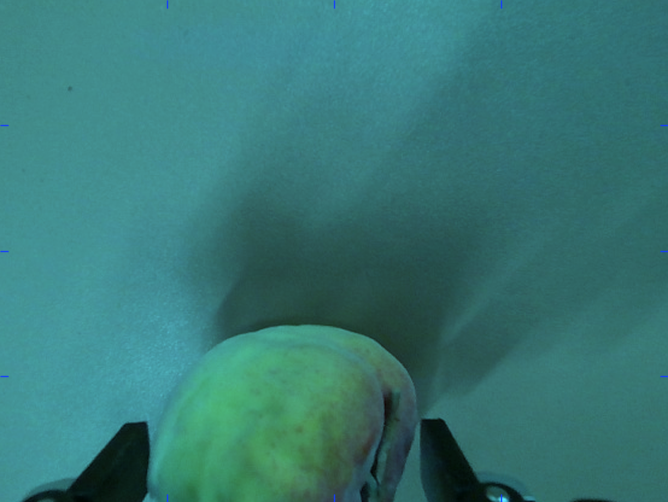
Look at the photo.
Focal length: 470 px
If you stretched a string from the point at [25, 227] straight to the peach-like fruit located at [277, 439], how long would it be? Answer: About 127 millimeters.
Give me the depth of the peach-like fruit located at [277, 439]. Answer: About 103 millimeters.
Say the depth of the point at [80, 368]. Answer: About 176 millimeters.
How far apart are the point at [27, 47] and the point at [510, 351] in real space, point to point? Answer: About 192 millimeters.
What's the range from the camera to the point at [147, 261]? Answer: About 164 millimeters.
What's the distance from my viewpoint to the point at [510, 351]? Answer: About 164 millimeters.
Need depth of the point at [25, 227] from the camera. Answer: About 164 millimeters.
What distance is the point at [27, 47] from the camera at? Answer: About 149 millimeters.
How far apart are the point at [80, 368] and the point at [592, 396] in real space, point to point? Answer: About 190 millimeters.
